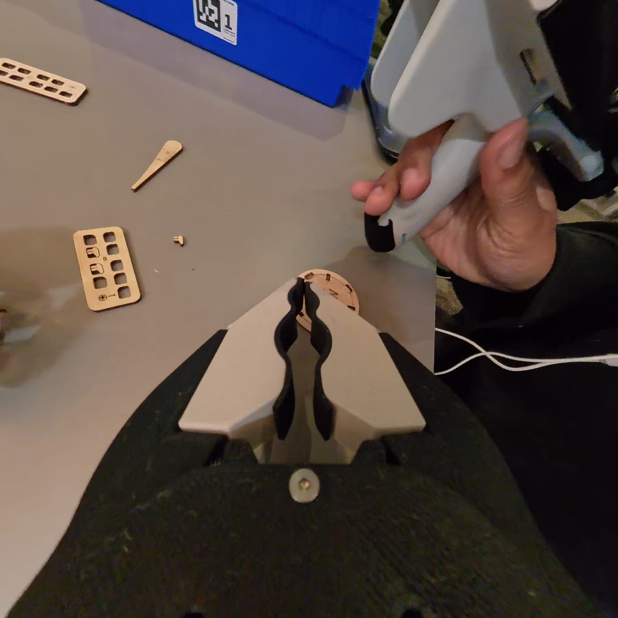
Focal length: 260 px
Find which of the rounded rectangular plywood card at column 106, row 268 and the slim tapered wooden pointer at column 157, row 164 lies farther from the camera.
the slim tapered wooden pointer
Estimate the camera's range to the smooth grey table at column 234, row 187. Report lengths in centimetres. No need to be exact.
about 21 centimetres
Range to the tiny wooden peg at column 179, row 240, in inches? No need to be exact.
about 7 inches
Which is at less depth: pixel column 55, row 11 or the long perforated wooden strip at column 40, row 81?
the long perforated wooden strip at column 40, row 81
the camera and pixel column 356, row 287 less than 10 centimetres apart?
nope
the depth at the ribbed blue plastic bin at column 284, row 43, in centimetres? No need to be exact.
about 25 centimetres
